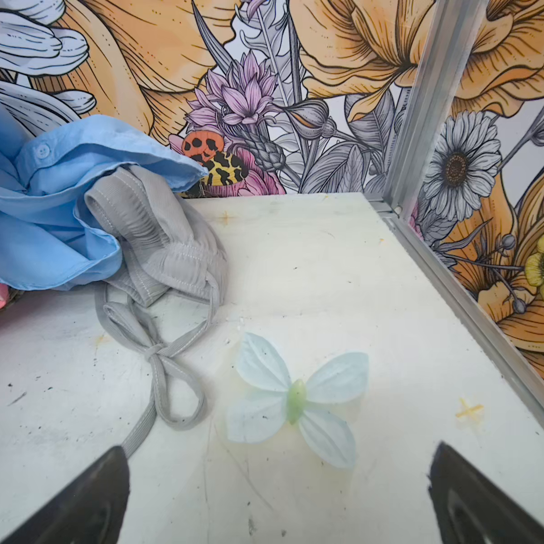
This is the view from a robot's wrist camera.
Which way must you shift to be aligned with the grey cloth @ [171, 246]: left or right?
left
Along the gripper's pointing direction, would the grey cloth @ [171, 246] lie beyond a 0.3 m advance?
nope
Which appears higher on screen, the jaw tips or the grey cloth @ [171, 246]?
the grey cloth @ [171, 246]
